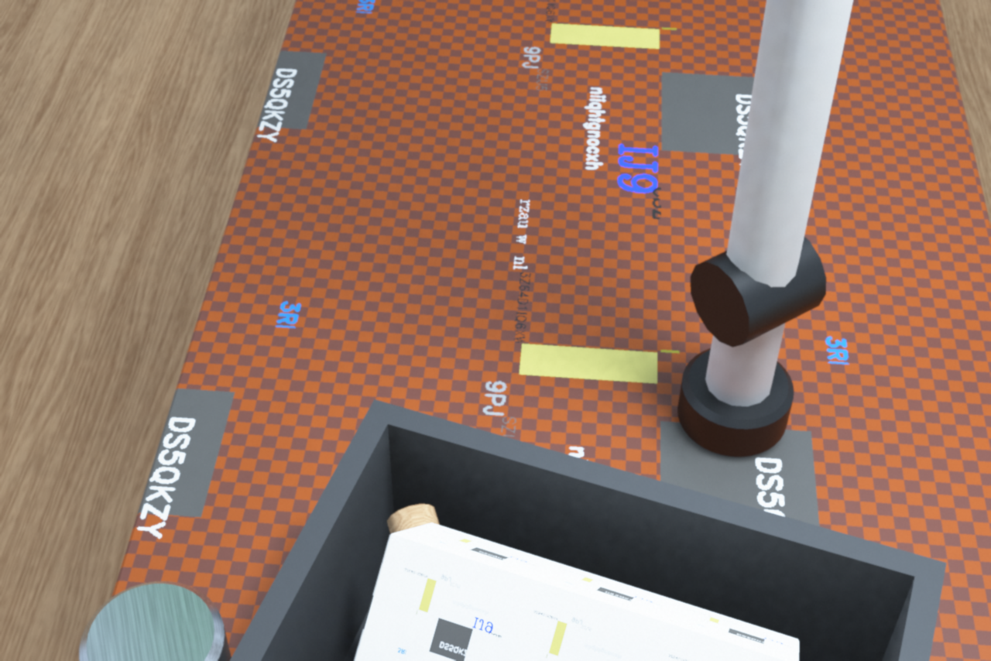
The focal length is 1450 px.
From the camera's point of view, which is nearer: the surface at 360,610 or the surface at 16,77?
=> the surface at 360,610
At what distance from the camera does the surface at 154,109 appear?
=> 238.1cm
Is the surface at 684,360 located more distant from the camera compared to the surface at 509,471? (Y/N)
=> Y
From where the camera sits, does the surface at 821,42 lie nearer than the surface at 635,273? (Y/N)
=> Y
